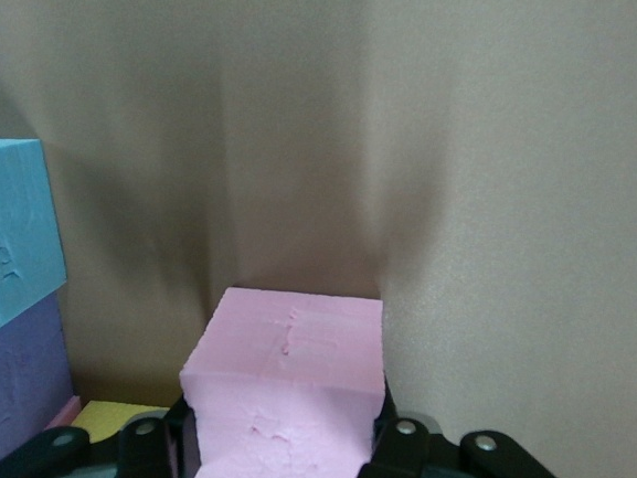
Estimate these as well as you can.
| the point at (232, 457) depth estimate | 12.9 cm. |
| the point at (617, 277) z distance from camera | 16.3 cm. |
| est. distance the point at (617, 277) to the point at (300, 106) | 13.6 cm. |
